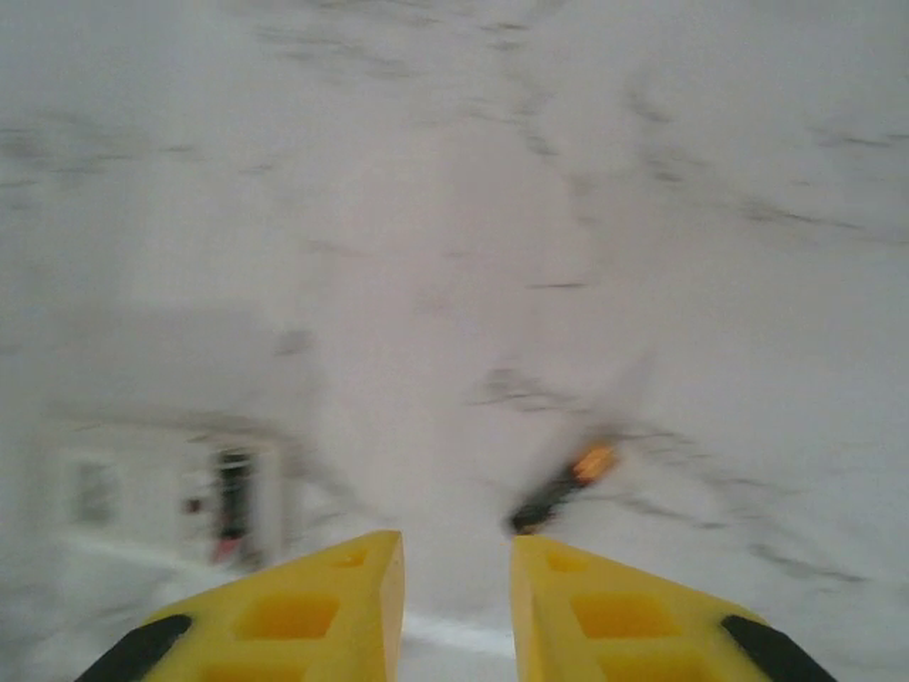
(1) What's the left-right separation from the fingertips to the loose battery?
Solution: Right 36 millimetres.
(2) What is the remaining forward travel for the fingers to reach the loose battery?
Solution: 77 millimetres.
